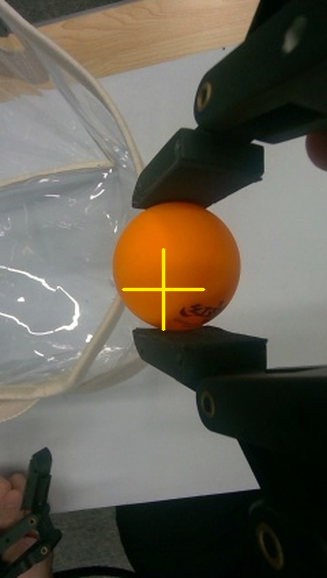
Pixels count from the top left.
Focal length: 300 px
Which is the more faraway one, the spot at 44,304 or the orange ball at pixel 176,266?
The spot at 44,304
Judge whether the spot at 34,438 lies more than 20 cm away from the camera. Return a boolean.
True
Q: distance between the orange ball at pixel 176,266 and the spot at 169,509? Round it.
50 cm
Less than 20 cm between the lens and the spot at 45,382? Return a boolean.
True
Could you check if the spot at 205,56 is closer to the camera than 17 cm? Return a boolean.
False
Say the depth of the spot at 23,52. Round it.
18 cm
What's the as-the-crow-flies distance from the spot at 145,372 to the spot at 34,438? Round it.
15 cm
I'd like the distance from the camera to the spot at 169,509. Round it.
44 cm
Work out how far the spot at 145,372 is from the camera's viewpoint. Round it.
34 cm
